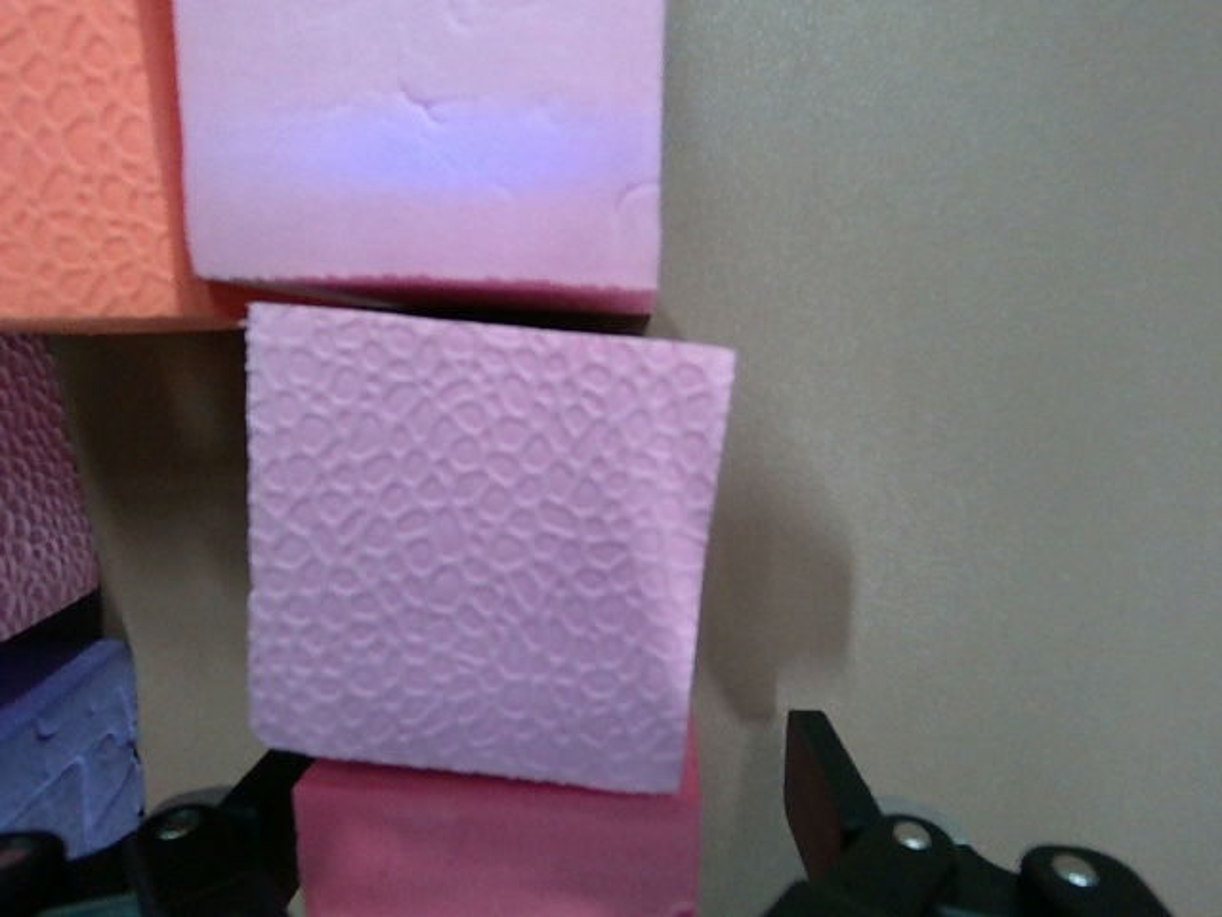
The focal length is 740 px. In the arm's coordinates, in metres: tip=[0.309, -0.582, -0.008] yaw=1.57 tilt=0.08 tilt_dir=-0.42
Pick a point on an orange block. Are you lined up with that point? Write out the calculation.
Orange block: at (90, 144)
Spot straight below the gripper: (571, 743)
Error right in the image: about -0.050 m
Error up in the image: about 0.113 m
Image right, in the arm's axes = (cos(yaw), sin(yaw)) = (cos(1.57), sin(1.57)) = (0.001, 1.000)
Image up, in the arm's axes = (-sin(yaw), cos(yaw)) = (-1.000, 0.001)
Move = error right * image right + error up * image up = -0.050 * (0.001, 1.000) + 0.113 * (-1.000, 0.001) = (-0.113, -0.050) m
Goal = tip + move = (0.309, -0.582) + (-0.113, -0.050) = (0.196, -0.632) m
Distance to move = sqrt((-0.113)^2 + (-0.050)^2) = 0.124 m
Lined up (within 0.02 m)? 0.124 >= 0.02, so no
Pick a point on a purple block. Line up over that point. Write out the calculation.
Purple block: at (482, 497)
Spot straight below the gripper: (571, 743)
Error right in the image: about -0.004 m
Error up in the image: about 0.070 m
Image right, in the arm's axes = (cos(yaw), sin(yaw)) = (cos(1.57), sin(1.57)) = (0.001, 1.000)
Image up, in the arm's axes = (-sin(yaw), cos(yaw)) = (-1.000, 0.001)
Move = error right * image right + error up * image up = -0.004 * (0.001, 1.000) + 0.070 * (-1.000, 0.001) = (-0.070, -0.004) m
Goal = tip + move = (0.309, -0.582) + (-0.070, -0.004) = (0.239, -0.586) m
Distance to move = sqrt((-0.070)^2 + (-0.004)^2) = 0.070 m
Lined up already (within 0.02 m)? 0.070 >= 0.02, so no
